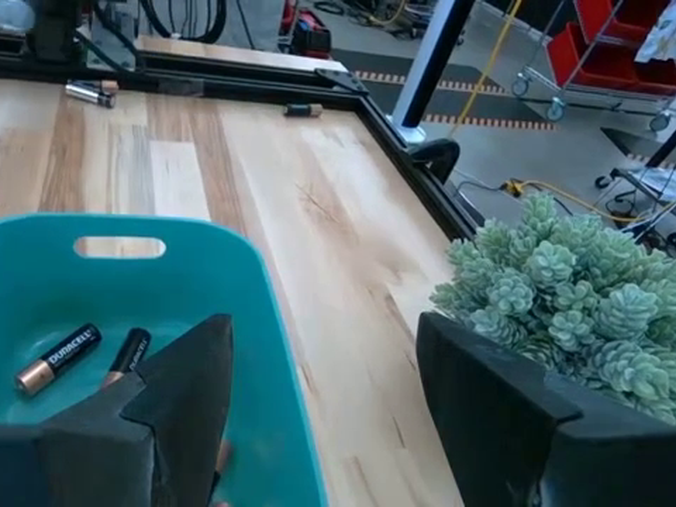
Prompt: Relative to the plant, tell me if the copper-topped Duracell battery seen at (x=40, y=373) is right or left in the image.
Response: left

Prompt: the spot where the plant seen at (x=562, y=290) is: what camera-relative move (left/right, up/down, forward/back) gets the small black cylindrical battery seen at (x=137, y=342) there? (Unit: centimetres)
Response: right: 22 centimeters, then up: 3 centimeters, then back: 5 centimeters

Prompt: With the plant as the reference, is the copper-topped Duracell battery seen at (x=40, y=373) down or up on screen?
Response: down

